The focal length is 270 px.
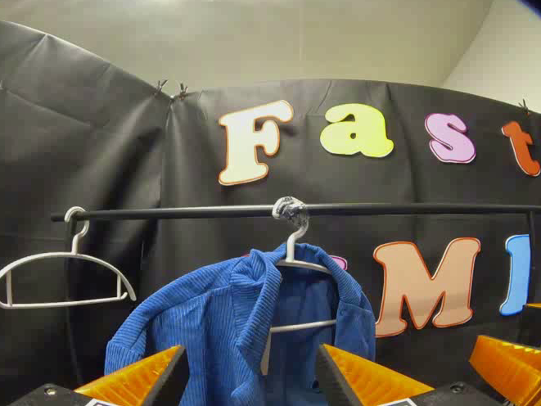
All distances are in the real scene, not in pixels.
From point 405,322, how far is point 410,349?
0.10 metres

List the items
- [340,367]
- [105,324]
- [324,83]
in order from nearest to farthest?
[340,367] < [105,324] < [324,83]

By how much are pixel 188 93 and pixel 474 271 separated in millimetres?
1333

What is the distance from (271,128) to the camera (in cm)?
85.5

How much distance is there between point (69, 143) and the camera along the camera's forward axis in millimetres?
549

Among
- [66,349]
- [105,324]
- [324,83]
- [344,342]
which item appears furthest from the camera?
[324,83]

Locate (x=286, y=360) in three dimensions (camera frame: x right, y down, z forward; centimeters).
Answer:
(2.6, 24.2, 29.6)

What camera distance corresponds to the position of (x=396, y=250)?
24.24 inches

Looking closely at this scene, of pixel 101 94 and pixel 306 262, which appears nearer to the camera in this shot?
pixel 306 262

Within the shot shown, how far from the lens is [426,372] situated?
0.50 metres

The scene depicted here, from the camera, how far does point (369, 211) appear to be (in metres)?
0.33

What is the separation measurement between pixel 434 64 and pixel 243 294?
230.4 centimetres

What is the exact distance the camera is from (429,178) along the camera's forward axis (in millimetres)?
699

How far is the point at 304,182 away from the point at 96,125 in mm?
677

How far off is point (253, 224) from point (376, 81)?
2.579ft

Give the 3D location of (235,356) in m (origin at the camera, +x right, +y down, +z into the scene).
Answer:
(-0.032, 0.165, 0.208)

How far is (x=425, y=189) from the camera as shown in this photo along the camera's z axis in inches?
27.19

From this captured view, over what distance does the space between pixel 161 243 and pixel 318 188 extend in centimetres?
54.3

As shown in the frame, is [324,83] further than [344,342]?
Yes

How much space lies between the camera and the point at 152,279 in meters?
0.77

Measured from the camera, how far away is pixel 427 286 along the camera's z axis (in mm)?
564

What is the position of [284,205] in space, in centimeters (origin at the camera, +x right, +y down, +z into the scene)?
(1.8, 0.4, 32.9)

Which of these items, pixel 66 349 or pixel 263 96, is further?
pixel 263 96
